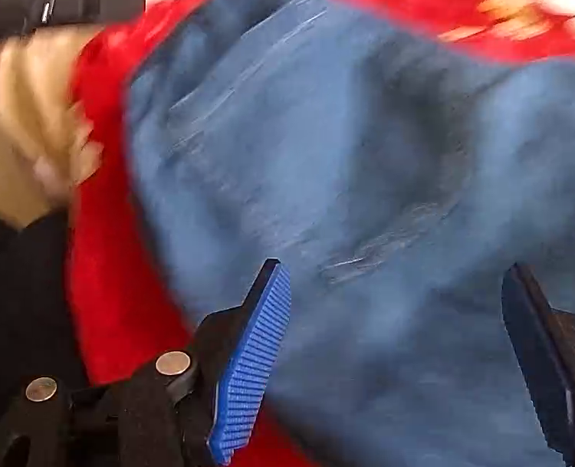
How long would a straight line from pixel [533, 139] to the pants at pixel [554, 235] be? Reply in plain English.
~3.9 centimetres
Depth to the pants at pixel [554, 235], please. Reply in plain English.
Close to 14.4 centimetres.
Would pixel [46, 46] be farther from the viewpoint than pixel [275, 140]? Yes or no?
Yes.
